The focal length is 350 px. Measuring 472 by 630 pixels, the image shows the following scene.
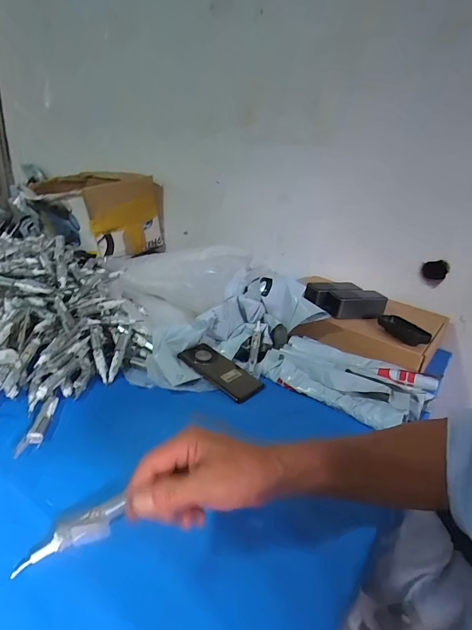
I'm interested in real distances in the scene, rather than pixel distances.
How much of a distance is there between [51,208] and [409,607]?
1.436 metres

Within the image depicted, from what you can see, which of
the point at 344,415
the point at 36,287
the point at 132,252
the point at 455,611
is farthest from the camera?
the point at 132,252

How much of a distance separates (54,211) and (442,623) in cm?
148.4

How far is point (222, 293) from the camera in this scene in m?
0.874

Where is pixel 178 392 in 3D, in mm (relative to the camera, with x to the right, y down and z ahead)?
(-97, 131, 588)

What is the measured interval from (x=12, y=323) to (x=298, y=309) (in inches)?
20.75

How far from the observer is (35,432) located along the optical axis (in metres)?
0.475

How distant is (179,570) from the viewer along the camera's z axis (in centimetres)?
33.4

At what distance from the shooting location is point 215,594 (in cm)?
32.6

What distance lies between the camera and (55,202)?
1.087 meters

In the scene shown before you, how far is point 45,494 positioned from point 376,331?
61.7 cm

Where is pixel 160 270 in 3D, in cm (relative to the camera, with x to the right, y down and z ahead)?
(-19.2, -11.2, 88.5)

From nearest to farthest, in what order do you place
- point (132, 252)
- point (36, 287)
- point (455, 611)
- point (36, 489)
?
1. point (36, 489)
2. point (36, 287)
3. point (455, 611)
4. point (132, 252)

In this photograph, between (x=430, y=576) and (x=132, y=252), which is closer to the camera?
(x=430, y=576)

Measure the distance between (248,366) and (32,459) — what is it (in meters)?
0.380

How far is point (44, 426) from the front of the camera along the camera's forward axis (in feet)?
1.624

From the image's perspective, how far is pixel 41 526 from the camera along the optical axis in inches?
15.01

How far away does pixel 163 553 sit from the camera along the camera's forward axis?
0.344 metres

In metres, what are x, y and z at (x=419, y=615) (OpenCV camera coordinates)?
(0.408, 0.667, 0.774)

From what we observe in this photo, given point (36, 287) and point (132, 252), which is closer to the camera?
point (36, 287)

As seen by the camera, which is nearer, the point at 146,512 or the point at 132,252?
the point at 146,512

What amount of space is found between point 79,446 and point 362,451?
1.231ft

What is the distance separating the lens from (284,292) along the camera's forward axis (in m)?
0.736
